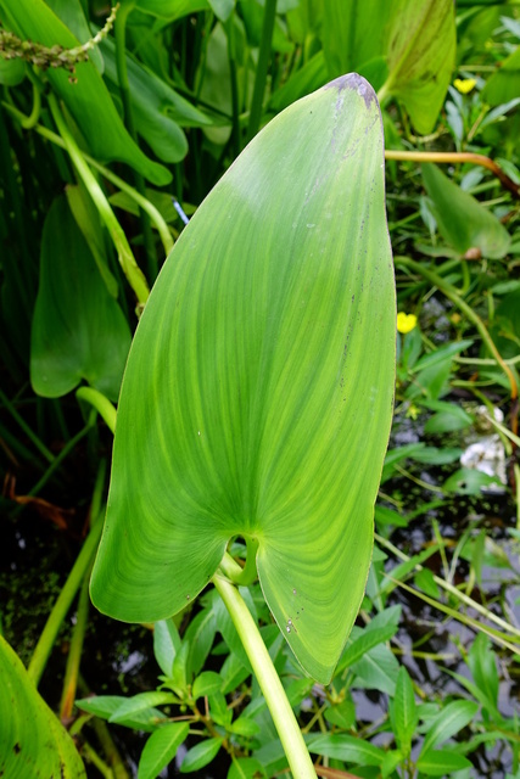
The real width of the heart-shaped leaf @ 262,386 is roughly 7.8cm.
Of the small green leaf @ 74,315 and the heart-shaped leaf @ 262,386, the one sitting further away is the small green leaf.
